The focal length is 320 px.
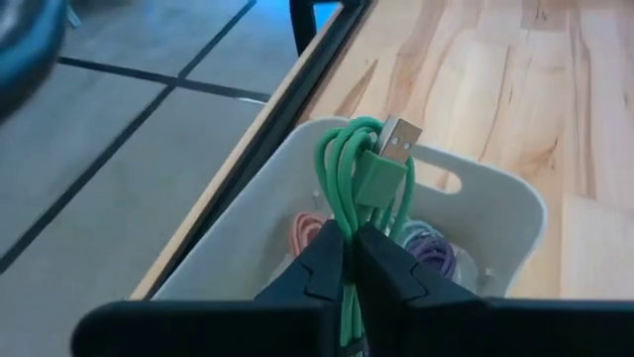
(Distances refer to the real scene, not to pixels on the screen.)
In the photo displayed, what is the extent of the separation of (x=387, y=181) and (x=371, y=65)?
29.4cm

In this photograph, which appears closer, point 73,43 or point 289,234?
point 289,234

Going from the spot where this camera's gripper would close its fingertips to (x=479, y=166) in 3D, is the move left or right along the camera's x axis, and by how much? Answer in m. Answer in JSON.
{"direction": "right", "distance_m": 0.072}

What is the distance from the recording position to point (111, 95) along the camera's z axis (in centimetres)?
204.3

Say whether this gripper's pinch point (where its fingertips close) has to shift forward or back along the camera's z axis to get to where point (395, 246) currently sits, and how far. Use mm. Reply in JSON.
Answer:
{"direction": "back", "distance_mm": 25}

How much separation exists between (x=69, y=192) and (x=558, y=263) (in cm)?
197.2

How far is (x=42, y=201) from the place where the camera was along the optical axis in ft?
5.19

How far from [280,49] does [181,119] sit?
2.546 ft

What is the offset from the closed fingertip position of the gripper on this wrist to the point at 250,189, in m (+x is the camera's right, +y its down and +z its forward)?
(-0.049, -0.014, 0.072)

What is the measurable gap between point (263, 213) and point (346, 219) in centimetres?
10.9

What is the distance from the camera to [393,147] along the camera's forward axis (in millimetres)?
96

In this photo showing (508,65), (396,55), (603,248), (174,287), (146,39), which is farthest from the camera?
(146,39)

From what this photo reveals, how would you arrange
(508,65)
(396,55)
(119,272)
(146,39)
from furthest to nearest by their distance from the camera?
1. (146,39)
2. (119,272)
3. (396,55)
4. (508,65)

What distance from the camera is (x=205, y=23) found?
2.44 meters

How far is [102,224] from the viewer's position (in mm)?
1441

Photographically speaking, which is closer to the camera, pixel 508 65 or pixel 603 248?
pixel 603 248

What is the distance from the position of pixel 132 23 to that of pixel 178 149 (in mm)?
1695

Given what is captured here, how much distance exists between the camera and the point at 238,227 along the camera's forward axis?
184 millimetres

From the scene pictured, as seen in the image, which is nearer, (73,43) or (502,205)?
(502,205)

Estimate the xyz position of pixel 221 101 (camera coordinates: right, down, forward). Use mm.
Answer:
(-559, -456, 1830)

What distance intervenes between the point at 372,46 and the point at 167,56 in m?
2.27

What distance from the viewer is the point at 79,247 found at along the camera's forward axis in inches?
54.63

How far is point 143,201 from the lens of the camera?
4.858 feet

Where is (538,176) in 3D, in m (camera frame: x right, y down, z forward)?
(0.170, -0.004, 0.247)

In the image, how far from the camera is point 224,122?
1719 millimetres

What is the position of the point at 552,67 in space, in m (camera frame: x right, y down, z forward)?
(0.230, -0.112, 0.314)

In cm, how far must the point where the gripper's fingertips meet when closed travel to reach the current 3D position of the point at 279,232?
11.8
